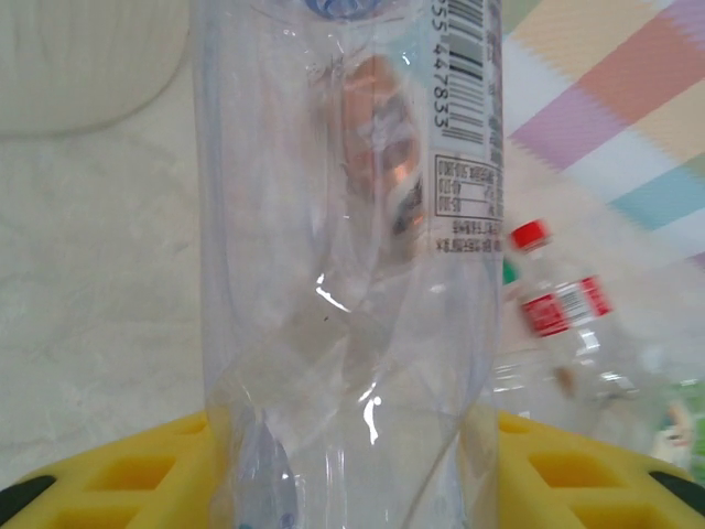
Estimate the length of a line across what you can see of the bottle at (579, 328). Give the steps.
Real size ≈ 18.8 cm
Edge pixels: (537, 220), (610, 406)
Apparent size = √((610 - 537)² + (406 - 220)²) = 200 px
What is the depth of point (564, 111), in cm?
46.4
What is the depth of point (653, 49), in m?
0.395
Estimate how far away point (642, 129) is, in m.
0.464
